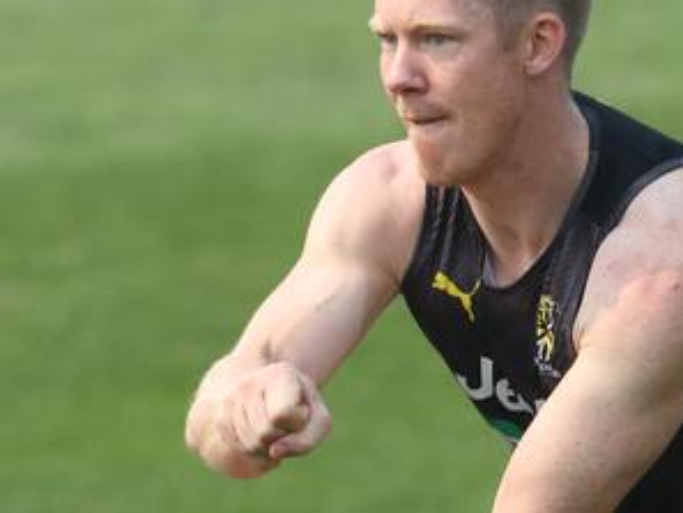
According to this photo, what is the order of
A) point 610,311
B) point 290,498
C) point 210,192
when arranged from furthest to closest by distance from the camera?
point 210,192 > point 290,498 > point 610,311

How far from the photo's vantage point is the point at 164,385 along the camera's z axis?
29.3 meters

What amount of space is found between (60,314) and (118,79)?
8255 mm

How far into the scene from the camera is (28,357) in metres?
30.0

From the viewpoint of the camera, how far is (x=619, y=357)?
43.4ft

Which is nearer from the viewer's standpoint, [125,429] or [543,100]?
[543,100]

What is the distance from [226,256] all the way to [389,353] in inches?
106

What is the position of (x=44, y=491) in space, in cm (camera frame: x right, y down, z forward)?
(-127, 100, 2673)

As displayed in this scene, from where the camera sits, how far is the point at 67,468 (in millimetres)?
27261

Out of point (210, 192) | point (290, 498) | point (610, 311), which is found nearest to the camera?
point (610, 311)

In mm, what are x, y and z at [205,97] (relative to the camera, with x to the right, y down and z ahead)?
(-833, -974, 38409)

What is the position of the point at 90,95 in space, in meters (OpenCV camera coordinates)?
(-1.55, -0.99, 38.66)

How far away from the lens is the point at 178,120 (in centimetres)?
3763

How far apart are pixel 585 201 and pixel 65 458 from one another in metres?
13.8

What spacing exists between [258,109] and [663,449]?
24327 mm

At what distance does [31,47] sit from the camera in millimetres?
40696

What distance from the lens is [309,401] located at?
42.3ft

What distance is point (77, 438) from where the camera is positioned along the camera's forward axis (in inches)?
1103

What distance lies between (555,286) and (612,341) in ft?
2.06

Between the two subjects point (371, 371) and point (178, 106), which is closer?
point (371, 371)

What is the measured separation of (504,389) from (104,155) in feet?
71.4

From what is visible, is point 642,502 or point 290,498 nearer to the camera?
point 642,502

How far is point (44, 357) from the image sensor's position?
29948mm
